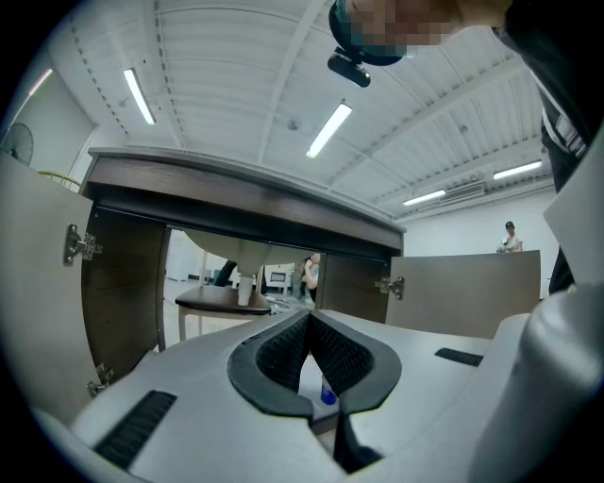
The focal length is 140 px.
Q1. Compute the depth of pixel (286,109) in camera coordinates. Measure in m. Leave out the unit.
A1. 1.77

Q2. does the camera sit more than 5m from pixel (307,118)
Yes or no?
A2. no

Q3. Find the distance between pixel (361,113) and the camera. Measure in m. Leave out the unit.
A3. 1.64

